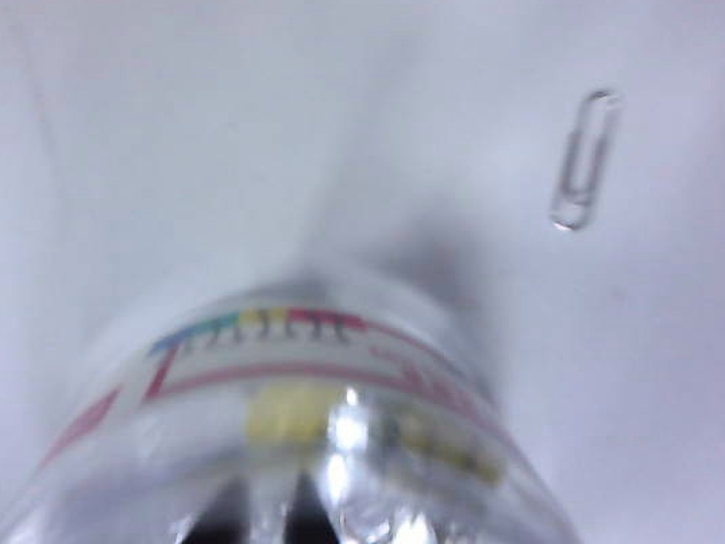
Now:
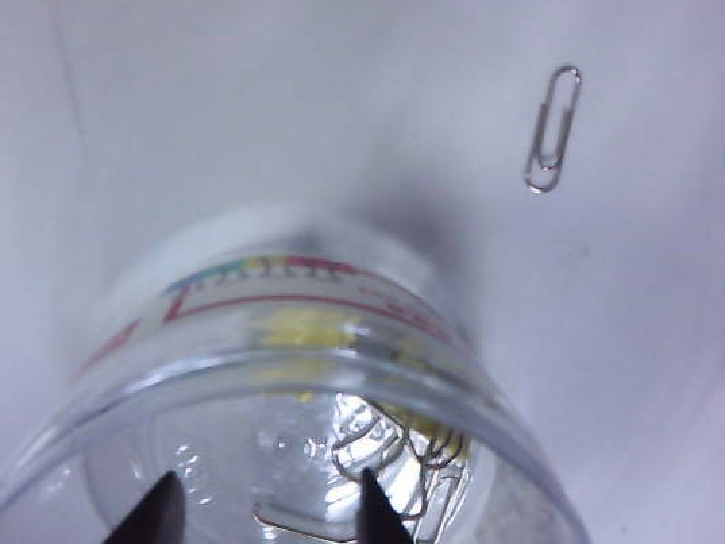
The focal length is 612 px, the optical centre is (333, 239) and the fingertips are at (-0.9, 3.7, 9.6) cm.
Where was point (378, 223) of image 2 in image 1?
[389, 266]
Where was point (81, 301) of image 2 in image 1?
[59, 358]
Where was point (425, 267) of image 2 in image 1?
[441, 313]
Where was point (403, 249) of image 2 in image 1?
[415, 293]
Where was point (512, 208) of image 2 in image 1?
[537, 248]
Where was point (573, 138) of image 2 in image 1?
[606, 170]
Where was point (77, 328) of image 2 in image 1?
[55, 388]
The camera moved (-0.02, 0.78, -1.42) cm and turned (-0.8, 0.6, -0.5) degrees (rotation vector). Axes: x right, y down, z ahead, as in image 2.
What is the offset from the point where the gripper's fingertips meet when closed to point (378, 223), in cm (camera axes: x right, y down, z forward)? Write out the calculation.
Same point in image 1: (389, 266)
Lens distortion: small
With the camera's turn undone = (389, 266) rotated by (0.8, -0.6, 0.5) degrees = (382, 258)
Disparity in y = 258 − 223 = 35 px
Pixels from centre = 258 − 239 = 19 px
Depth = (focal length × move down − pixels from centre × move ahead) ÷ disparity = (612 × 0.78 − 19 × (-1.42)) ÷ 35 = (477.36 − (-26.98)) ÷ 35 = 504.34 ÷ 35 = 14.4 cm
Right of the camera = (x − centre x) × depth ÷ focal length = (378 − 333) × 14.4 ÷ 612 = 1.1 cm
Down from the camera = (y − centre y) × depth ÷ focal length = (223 − 239) × 14.4 ÷ 612 = -0.4 cm
From the fingertips = (right, down, depth) − fingertips = (1.1, -0.4, 14.4) − (-0.9, 3.7, 9.6) = (2.0, -4.1, 4.8) cm
Would closing now pinch that exact spot? no
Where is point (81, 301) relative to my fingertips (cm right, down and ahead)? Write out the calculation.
Same point in image 1: (59, 358)
Lens distortion: small
With the camera's turn undone = (59, 358) rotated by (0.8, -0.6, 0.5) degrees = (51, 347)
Disparity in y = 347 − 301 = 46 px
Pixels from centre = 347 − 239 = 108 px
Depth = (focal length × move down − pixels from centre × move ahead) ÷ disparity = (612 × 0.78 − 108 × (-1.42)) ÷ 46 = (477.36 − (-153.36)) ÷ 46 = 630.72 ÷ 46 = 13.7 cm
Right of the camera = (x − centre x) × depth ÷ focal length = (81 − 333) × 13.7 ÷ 612 = -5.6 cm
Down from the camera = (y − centre y) × depth ÷ focal length = (301 − 239) × 13.7 ÷ 612 = 1.4 cm
From the fingertips = (right, down, depth) − fingertips = (-5.6, 1.4, 13.7) − (-0.9, 3.7, 9.6) = (-4.7, -2.3, 4.1) cm
Would closing now pinch that exact spot? no
